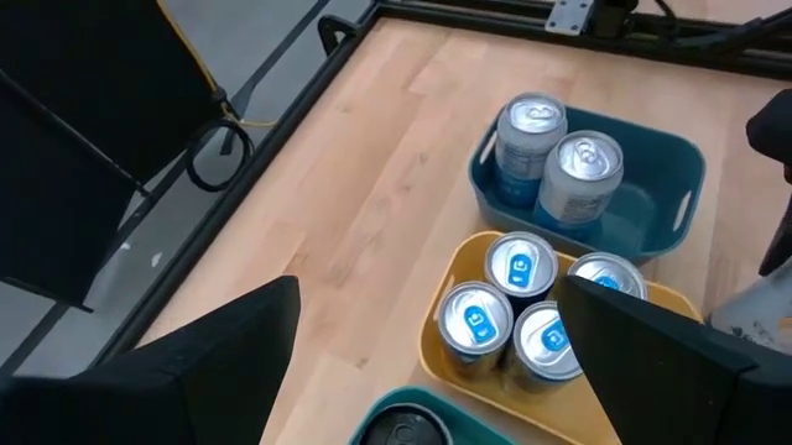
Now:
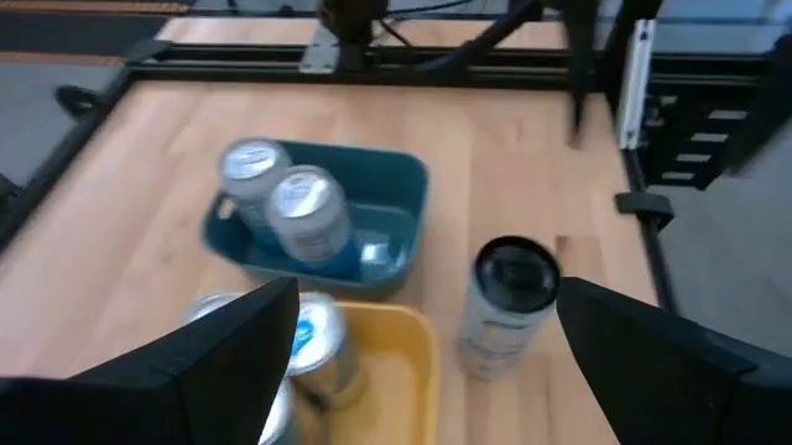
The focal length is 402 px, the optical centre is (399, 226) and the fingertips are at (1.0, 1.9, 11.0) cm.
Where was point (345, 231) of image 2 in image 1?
[607, 202]
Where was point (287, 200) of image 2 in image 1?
[572, 161]
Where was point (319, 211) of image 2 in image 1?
[607, 180]
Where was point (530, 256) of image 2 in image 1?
out of view
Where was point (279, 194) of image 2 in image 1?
[563, 154]
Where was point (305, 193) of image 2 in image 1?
[592, 159]
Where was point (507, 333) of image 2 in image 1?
out of view
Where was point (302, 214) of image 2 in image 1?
[589, 178]
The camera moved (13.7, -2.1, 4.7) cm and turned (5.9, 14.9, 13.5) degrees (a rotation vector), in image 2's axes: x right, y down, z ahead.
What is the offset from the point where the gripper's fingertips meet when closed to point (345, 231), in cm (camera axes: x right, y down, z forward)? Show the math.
Same point in image 1: (607, 202)
Lens distortion: small
Without the rotation = (607, 202) rotated by (-5.9, -14.9, -13.5) degrees = (482, 212)
Parallax in x = 482 - 345 = 137 px
Pixels from centre = 482 - 399 = 83 px
Depth = (focal length * move right - pixels from centre * move ahead) / parallax = (402 * 13.7 - 83 * 4.7) / 137 = (5507.4 - 390.1) / 137 = 5117.3 / 137 = 37.4 cm
Right of the camera = (x - centre x) * depth / focal length = (345 - 399) * 37.4 / 402 = -5.0 cm
Down from the camera = (y - centre y) * depth / focal length = (231 - 226) * 37.4 / 402 = 0.5 cm
From the fingertips = (right, down, depth) - fingertips = (-5.0, 0.5, 37.4) - (1.0, 1.9, 11.0) = (-6.0, -1.4, 26.4) cm
Between the fingers? no
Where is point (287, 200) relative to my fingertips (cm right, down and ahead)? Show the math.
Same point in image 1: (572, 161)
Lens distortion: small
Without the rotation = (572, 161) rotated by (-5.9, -14.9, -13.5) degrees = (444, 182)
Parallax in x = 444 - 287 = 157 px
Pixels from centre = 444 - 399 = 45 px
Depth = (focal length * move right - pixels from centre * move ahead) / parallax = (402 * 13.7 - 45 * 4.7) / 157 = (5507.4 - 211.5) / 157 = 5295.9 / 157 = 33.7 cm
Right of the camera = (x - centre x) * depth / focal length = (287 - 399) * 33.7 / 402 = -9.4 cm
Down from the camera = (y - centre y) * depth / focal length = (200 - 226) * 33.7 / 402 = -2.2 cm
From the fingertips = (right, down, depth) - fingertips = (-9.4, -2.2, 33.7) - (1.0, 1.9, 11.0) = (-10.4, -4.1, 22.7) cm
Between the fingers? no
